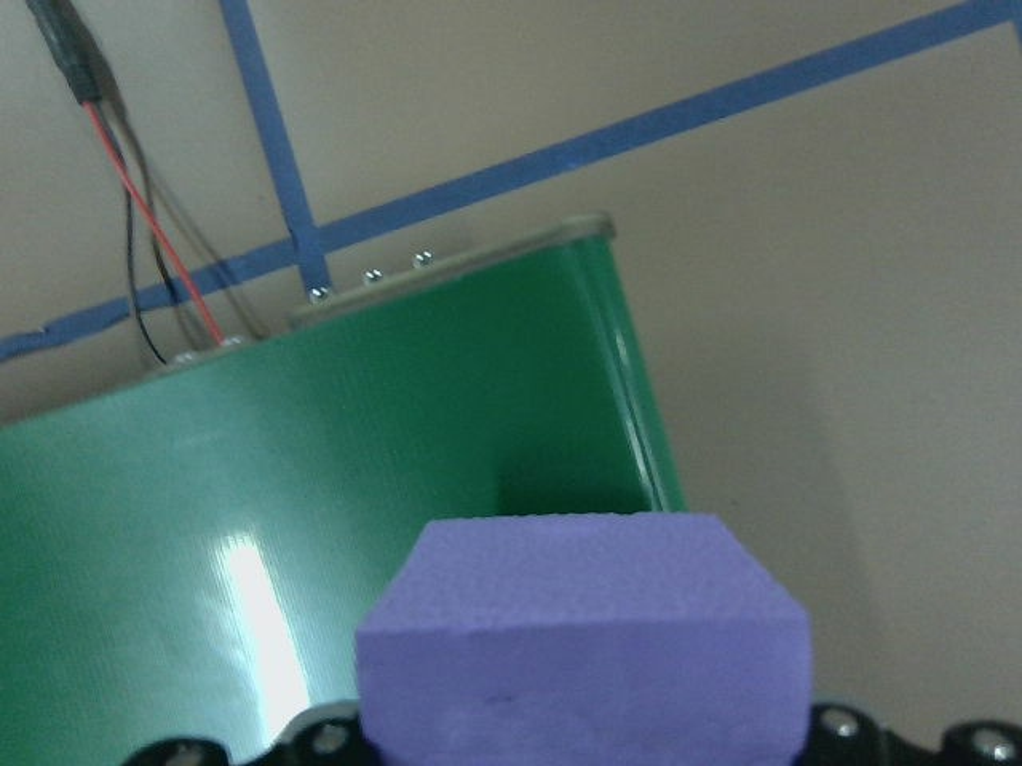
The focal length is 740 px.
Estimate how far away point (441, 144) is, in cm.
25.1
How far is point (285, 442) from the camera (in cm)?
18.7
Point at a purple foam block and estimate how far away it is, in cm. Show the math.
Pixel: (609, 639)
Edges: (356, 639), (808, 639)
Size in the image = 808 − 356 = 452 px
True size ≈ 6.8 cm
Depth = focal length × true size ÷ size in the image = 740 × 6.8 ÷ 452 = 11.1 cm
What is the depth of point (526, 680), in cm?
11.2
